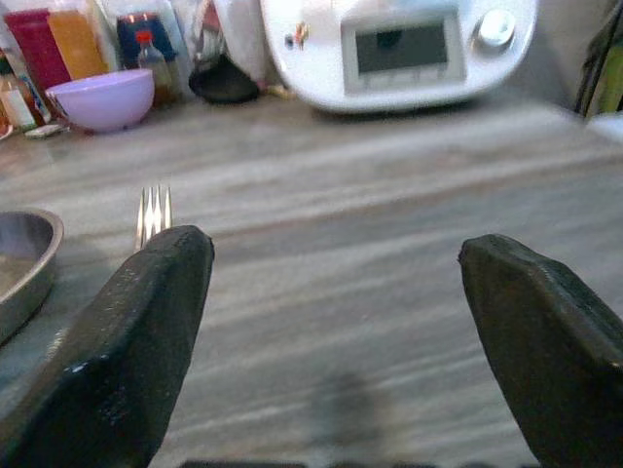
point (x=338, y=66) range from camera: 407 mm.
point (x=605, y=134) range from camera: 305 mm.
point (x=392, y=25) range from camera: 402 mm.
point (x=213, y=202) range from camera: 294 mm.
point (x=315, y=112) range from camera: 482 mm.
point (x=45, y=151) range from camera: 506 mm.
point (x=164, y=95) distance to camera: 633 mm.
